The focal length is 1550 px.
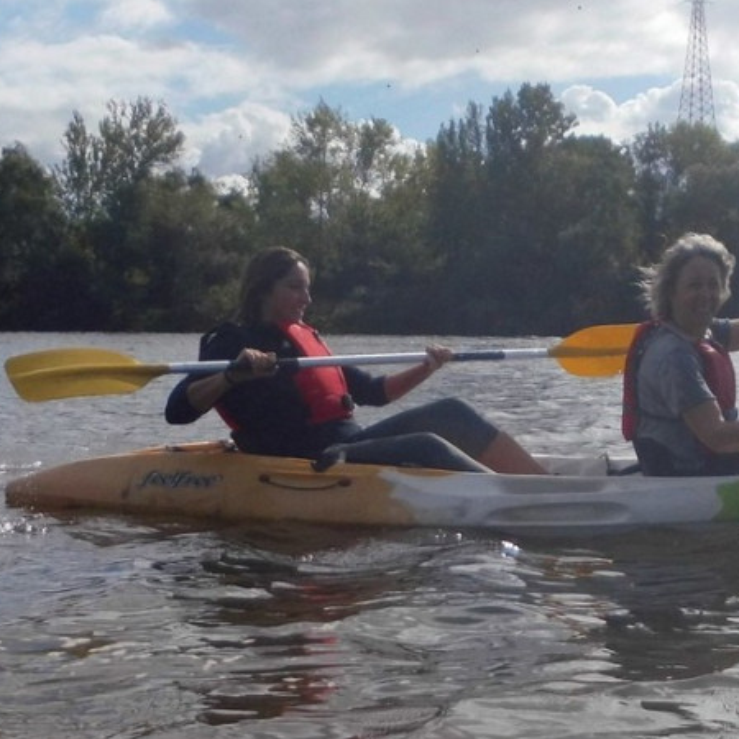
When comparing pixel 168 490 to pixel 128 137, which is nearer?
pixel 168 490

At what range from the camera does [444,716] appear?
3630 mm

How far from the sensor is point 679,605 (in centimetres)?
497

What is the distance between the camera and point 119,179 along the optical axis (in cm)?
5349

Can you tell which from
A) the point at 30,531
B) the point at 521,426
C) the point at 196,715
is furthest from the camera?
the point at 521,426

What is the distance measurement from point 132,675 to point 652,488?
8.95 ft

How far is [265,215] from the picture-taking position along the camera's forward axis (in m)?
54.3

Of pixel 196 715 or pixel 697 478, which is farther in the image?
pixel 697 478

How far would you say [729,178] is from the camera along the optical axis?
166 feet

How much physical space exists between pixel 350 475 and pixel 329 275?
4538 cm

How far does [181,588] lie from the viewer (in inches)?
217

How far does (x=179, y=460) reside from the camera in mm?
7257

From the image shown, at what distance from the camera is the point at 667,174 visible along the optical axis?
54.7 metres

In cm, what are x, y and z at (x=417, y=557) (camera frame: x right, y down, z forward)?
(19, 74, 609)

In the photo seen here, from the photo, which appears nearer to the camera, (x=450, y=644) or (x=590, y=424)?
(x=450, y=644)

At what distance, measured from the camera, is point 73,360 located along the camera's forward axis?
812 cm

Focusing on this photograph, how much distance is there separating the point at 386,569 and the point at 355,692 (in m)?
1.94

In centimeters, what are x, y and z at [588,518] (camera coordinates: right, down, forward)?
(90, 61, 631)

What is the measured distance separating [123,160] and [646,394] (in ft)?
162

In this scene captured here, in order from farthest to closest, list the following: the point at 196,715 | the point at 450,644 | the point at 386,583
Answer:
the point at 386,583 > the point at 450,644 > the point at 196,715

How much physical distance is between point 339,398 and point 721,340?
1.91 metres

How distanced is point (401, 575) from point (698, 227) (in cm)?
4597

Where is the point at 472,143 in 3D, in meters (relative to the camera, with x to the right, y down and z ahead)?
(3.75, -8.18, 56.30)
